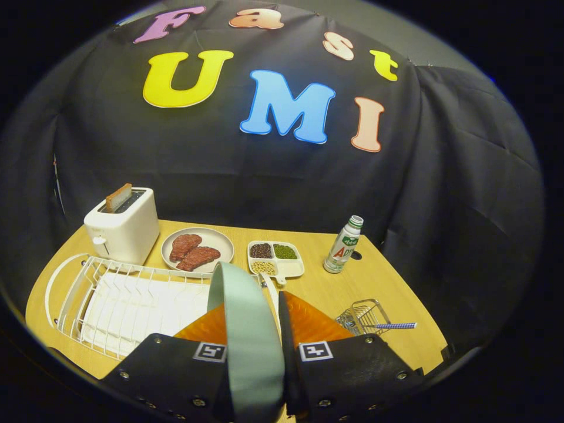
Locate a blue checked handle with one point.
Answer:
[395, 325]

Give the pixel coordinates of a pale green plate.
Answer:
[245, 329]

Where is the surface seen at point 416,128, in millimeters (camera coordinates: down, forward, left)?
(-537, 778, -759)

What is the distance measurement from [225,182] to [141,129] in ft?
1.317

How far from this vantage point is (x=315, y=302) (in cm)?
40.5

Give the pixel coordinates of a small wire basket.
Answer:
[363,316]

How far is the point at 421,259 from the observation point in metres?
0.740

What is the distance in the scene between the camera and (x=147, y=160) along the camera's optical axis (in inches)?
21.12

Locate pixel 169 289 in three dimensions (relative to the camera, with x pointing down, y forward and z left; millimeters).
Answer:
(191, 327, 238)

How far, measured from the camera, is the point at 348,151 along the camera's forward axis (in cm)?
78.4

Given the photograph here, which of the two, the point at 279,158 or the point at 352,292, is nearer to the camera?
the point at 352,292

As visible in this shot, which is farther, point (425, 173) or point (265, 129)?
point (425, 173)

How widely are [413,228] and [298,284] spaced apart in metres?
0.742

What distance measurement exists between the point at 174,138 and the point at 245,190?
1.145 ft

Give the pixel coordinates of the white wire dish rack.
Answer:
[121,302]

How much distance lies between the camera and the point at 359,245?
2.304ft

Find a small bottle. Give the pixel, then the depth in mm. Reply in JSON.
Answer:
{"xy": [343, 245], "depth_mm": 473}

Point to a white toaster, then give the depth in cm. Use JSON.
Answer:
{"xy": [124, 232], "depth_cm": 29.1}

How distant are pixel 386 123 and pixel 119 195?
3.639 ft

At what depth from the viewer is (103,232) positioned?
0.256 metres

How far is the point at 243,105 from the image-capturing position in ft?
1.897

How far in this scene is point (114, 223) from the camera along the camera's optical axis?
10.63 inches

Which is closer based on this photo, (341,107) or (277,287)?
(277,287)
